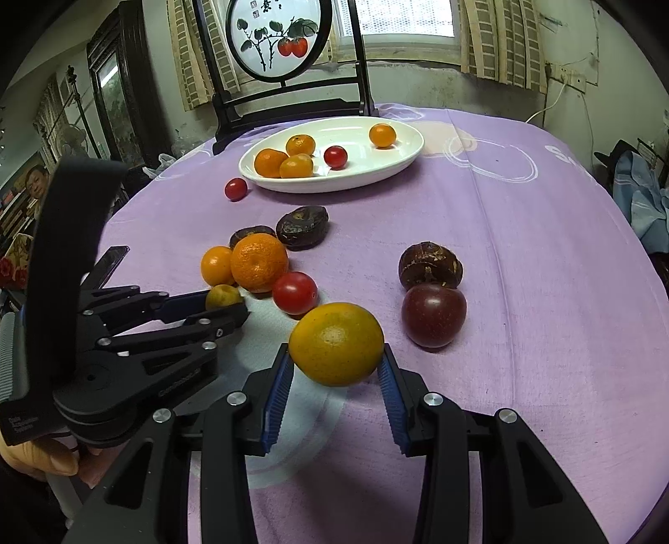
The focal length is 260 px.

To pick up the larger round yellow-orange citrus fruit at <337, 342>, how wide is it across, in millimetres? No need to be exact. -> 37 mm
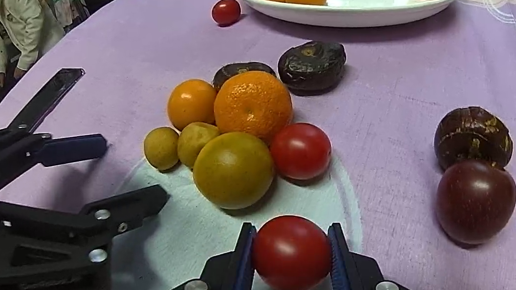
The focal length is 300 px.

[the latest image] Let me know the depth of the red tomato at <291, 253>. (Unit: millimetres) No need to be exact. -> 99 mm
